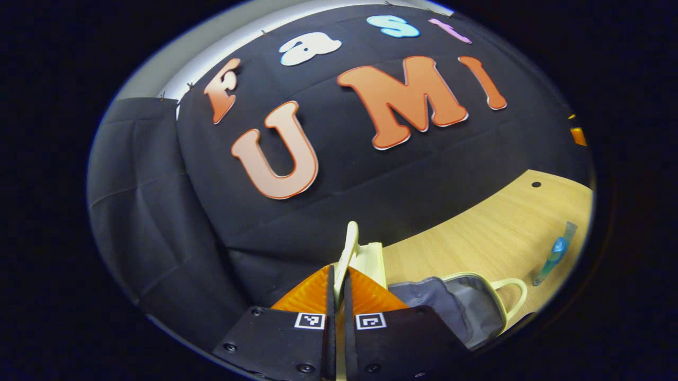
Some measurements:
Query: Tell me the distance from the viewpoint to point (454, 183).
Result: 55.1 cm
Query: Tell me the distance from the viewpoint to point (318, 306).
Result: 7.7 cm
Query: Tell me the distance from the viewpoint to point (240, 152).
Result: 57.0 cm
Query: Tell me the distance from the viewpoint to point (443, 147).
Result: 50.1 cm
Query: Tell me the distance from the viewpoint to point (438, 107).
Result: 44.4 cm
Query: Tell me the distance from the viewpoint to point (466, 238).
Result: 44.4 cm
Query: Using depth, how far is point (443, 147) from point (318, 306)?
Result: 63.1 cm
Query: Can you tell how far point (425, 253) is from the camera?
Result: 50.5 cm
